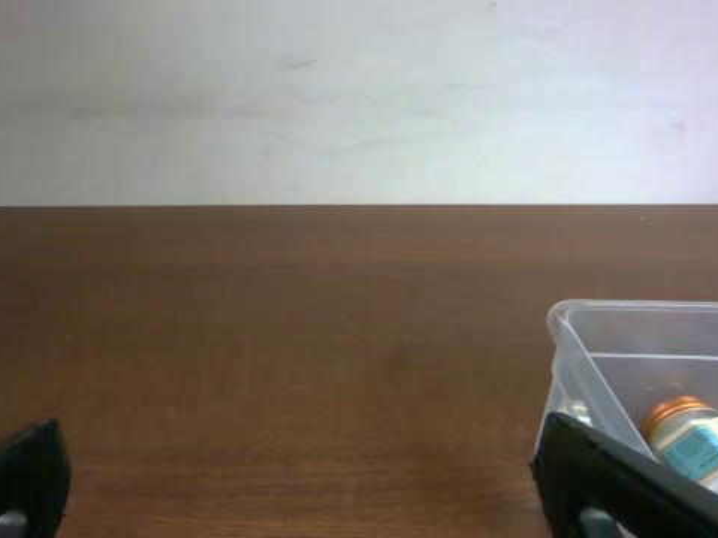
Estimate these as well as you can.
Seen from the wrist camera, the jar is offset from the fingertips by 20.2 cm right.
